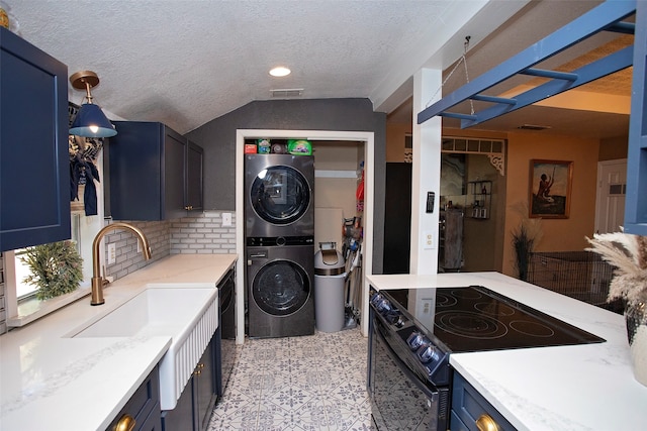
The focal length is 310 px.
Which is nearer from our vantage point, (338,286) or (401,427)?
(401,427)

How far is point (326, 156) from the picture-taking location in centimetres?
402

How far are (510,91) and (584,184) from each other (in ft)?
9.27

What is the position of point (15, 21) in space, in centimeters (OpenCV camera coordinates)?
(-105, -67, 105)

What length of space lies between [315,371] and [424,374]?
1667 millimetres

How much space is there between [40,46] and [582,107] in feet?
13.4

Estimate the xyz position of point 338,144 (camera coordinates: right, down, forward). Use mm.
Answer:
(191, -920, 3986)

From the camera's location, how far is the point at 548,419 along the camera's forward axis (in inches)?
28.3

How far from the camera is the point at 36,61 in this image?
89 cm

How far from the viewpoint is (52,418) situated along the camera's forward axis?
2.39 ft

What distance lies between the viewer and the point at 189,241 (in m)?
3.01

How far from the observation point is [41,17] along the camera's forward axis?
1085 mm

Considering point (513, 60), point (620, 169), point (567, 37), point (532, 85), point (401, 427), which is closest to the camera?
point (567, 37)

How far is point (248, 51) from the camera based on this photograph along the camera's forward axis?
1.90 m

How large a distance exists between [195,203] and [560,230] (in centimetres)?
513

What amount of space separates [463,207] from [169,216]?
4697 mm

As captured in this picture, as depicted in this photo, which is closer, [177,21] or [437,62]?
[177,21]

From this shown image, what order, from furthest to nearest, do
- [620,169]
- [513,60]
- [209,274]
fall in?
[620,169] > [209,274] > [513,60]

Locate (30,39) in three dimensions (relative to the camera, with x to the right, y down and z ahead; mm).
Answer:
(-1094, -658, 1146)

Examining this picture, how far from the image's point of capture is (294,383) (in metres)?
2.40

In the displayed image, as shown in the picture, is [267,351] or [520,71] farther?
[267,351]

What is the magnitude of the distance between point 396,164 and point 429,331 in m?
2.60

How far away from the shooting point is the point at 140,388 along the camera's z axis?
97 cm
